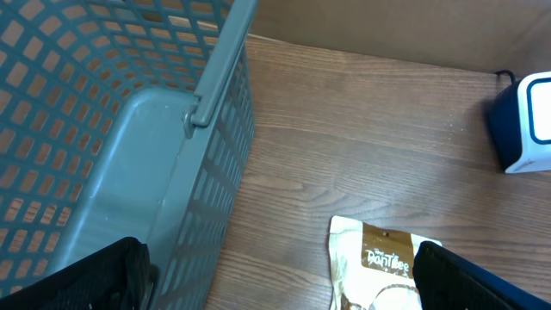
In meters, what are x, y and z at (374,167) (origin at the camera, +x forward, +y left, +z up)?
(0.432, -0.151, -0.018)

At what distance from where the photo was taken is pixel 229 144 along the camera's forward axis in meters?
0.289

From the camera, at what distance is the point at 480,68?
1.513ft

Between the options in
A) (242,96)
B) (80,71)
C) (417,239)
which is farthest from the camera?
(417,239)

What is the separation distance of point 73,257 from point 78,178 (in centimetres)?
11.1

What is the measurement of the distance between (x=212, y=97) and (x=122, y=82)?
33.6 cm

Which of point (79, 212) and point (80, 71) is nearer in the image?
point (80, 71)

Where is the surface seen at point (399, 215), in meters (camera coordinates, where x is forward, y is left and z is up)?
(0.407, -0.179, -0.087)

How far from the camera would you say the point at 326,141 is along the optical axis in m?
0.452

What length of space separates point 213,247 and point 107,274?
263 mm

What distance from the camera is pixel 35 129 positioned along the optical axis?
31.0 cm

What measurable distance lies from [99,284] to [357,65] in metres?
0.497

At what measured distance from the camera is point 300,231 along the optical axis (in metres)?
0.412

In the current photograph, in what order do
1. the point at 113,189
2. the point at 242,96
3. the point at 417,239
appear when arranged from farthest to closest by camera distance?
the point at 113,189
the point at 417,239
the point at 242,96

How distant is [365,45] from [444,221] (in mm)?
310

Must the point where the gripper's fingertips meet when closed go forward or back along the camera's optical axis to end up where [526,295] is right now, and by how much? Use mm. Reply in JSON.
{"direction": "back", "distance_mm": 34}

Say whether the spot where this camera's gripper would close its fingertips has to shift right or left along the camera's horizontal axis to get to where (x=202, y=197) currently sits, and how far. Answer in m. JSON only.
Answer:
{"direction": "left", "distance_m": 0.061}

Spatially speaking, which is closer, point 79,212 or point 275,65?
point 79,212

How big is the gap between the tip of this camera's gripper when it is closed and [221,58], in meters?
0.140

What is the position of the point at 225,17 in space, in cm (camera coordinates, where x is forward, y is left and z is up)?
(27.7, 5.2, 13.7)

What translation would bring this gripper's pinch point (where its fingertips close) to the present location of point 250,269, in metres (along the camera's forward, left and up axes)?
(0.307, 0.037, -0.131)

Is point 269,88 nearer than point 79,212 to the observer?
No

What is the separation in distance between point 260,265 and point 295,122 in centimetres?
23.0

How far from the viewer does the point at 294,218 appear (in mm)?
419

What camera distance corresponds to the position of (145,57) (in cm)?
39.9

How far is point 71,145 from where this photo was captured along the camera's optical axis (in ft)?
1.210

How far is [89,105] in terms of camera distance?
1.256ft
